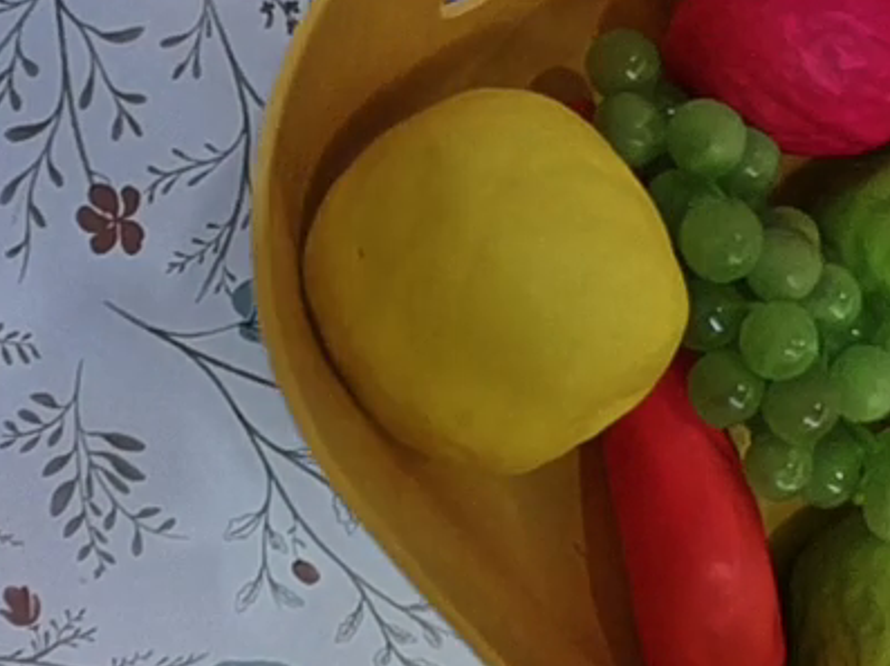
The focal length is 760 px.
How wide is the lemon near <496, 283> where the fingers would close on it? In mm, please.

The lemon near <496, 283> is approximately 65mm in width.

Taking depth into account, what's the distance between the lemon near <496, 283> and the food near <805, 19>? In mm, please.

Taking depth into account, the lemon near <496, 283> and the food near <805, 19> are 94mm apart.

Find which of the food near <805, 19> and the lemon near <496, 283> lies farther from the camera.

Ranking the food near <805, 19> and the lemon near <496, 283> by depth, the farther comes out as the food.

